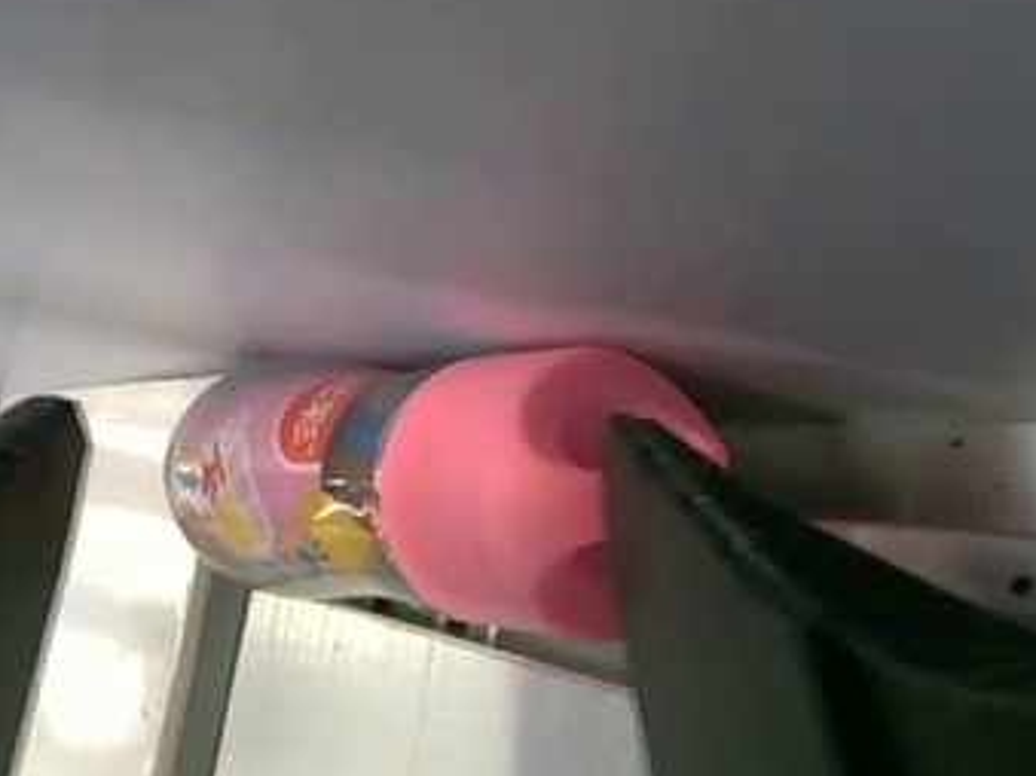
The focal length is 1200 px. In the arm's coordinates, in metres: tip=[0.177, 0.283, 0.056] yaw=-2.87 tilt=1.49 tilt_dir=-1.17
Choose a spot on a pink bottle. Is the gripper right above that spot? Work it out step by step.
Pink bottle: pixel (414, 496)
Spot straight below the gripper: (499, 486)
Gap right in the image ≈ -0.019 m
Gap up in the image ≈ 0.004 m
Image right, in the arm's axes = (cos(yaw), sin(yaw)) = (cos(-2.87), sin(-2.87)) = (-0.963, -0.268)
Image up, in the arm's axes = (-sin(yaw), cos(yaw)) = (0.268, -0.963)
Move = gap right * image right + gap up * image up = -0.019 * (-0.963, -0.268) + 0.004 * (0.268, -0.963) = (0.019, 0.001) m
New position = tip + move = (0.177, 0.283) + (0.019, 0.001) = (0.196, 0.284) m
Length of the move = sqrt(0.019^2 + 0.001^2) = 0.019 m
Lined up (within 0.02 m)? 0.019 < 0.02, so yes
